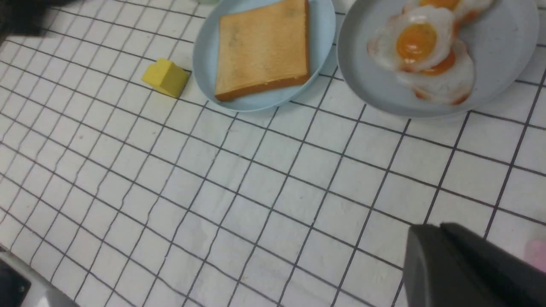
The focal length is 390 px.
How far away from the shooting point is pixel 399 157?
0.38 metres

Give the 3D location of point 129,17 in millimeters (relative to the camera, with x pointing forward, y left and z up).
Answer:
(604, 237, 223)

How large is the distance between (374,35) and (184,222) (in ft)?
0.97

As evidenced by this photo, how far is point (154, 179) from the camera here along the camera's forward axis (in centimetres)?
48.3

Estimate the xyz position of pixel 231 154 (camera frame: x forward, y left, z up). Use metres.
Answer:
(0.451, 0.058, 0.006)

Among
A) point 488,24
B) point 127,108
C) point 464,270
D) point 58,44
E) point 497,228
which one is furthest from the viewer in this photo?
point 58,44

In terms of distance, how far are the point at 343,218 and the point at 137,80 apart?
0.36 m

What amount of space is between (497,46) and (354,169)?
18.1cm

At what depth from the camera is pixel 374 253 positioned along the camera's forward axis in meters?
0.36

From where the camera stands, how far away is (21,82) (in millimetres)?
659

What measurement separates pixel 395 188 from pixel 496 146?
95 mm

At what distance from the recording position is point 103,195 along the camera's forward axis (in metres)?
0.51

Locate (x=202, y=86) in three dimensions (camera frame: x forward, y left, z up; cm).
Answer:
(48.0, 9.8, 9.2)

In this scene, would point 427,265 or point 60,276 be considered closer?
point 427,265

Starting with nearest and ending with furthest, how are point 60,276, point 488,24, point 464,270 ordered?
1. point 464,270
2. point 488,24
3. point 60,276

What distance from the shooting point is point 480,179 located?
34.4 cm

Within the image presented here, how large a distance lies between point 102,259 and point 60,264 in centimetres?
7.0

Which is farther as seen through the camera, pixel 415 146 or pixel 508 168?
pixel 415 146

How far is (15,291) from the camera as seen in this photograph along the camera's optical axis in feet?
1.61

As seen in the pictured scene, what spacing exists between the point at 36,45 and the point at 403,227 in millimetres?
680

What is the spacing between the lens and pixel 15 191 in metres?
0.57

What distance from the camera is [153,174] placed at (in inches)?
19.14

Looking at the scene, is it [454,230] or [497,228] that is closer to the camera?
[454,230]
